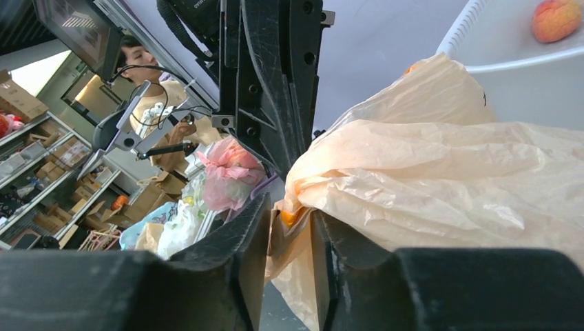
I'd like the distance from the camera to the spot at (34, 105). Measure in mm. Around 3612 mm.
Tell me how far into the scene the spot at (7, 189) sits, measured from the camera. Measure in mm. Its depth is about 3219 mm.
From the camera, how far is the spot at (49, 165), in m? Close to 3.452 m.
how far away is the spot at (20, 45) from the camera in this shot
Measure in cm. It's 349.6 cm away.
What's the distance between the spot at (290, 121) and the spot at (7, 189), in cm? Best guess: 437.5 cm.
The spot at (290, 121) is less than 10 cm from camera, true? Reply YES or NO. NO
